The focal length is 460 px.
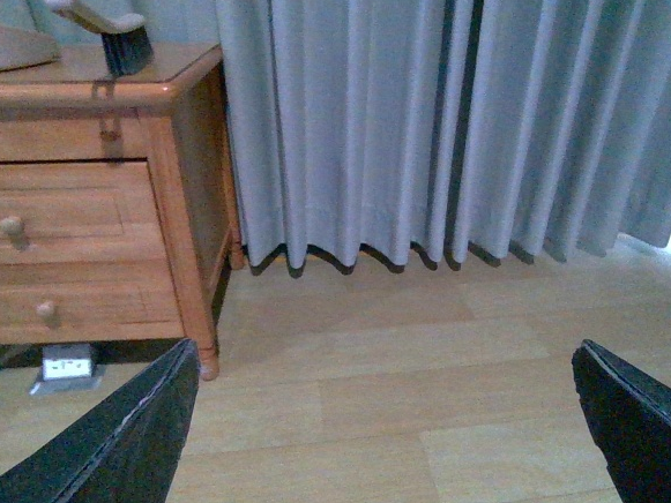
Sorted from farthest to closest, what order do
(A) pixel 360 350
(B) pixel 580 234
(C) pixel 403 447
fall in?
1. (B) pixel 580 234
2. (A) pixel 360 350
3. (C) pixel 403 447

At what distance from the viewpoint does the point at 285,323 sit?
3.193 feet

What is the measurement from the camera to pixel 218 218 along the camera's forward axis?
841 millimetres

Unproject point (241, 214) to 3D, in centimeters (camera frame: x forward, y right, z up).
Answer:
(102.6, -20.7, 8.3)

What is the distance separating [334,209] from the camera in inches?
40.39

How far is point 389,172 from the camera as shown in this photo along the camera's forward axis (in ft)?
3.21

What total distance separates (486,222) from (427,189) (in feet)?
0.58

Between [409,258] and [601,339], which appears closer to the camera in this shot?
[601,339]

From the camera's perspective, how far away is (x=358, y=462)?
685 millimetres

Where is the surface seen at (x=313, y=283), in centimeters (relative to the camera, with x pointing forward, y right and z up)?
(109.9, -5.2, -7.6)

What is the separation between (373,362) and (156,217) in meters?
0.47

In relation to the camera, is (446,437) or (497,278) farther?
(497,278)

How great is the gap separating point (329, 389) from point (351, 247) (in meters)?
0.34

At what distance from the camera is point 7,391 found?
76.0 cm

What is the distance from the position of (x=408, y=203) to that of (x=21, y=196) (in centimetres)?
68.4

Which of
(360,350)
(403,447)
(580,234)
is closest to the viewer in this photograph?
(403,447)

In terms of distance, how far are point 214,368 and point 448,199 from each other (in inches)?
24.25

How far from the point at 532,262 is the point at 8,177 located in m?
1.08

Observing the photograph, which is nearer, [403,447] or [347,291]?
[403,447]

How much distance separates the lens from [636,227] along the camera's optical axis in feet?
3.74

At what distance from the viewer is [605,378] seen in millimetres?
87

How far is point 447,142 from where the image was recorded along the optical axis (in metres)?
0.90

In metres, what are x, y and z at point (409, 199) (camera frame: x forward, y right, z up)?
(0.982, 0.158, 0.112)
